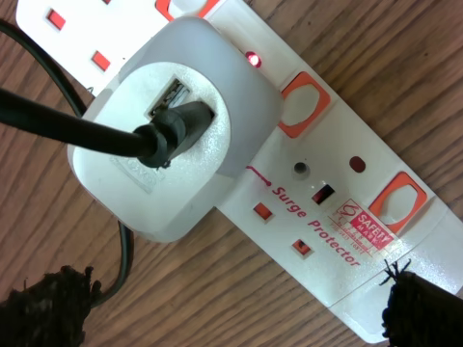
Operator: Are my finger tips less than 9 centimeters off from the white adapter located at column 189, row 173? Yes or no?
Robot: Yes.
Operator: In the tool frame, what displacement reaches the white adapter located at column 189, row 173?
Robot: 1.5 centimeters to the left, 3.4 centimeters up and 1.0 centimeters forward.
